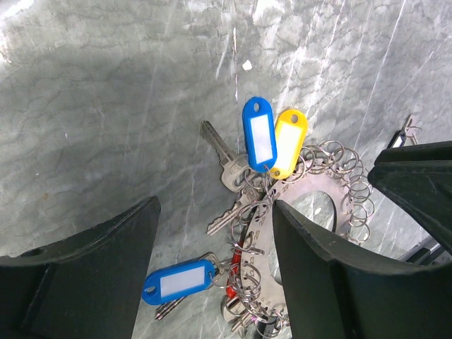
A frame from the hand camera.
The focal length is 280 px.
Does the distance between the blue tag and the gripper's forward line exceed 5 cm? no
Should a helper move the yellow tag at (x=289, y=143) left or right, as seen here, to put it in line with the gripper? left
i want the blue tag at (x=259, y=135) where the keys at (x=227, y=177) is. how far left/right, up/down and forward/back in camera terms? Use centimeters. left by 2.0, down by 2.7, forward by 0.0
